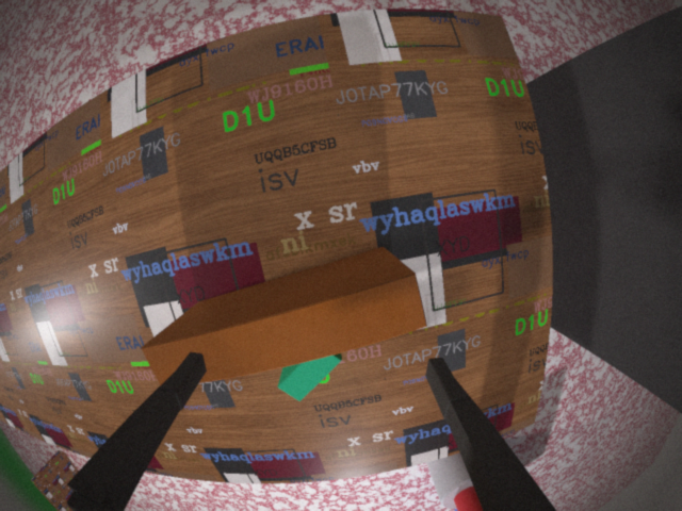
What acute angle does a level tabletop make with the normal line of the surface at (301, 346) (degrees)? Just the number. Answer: 90
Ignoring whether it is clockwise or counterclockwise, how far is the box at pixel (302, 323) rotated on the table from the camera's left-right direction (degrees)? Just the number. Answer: 17
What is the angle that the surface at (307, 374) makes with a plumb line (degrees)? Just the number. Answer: 90
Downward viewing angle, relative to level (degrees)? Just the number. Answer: 80
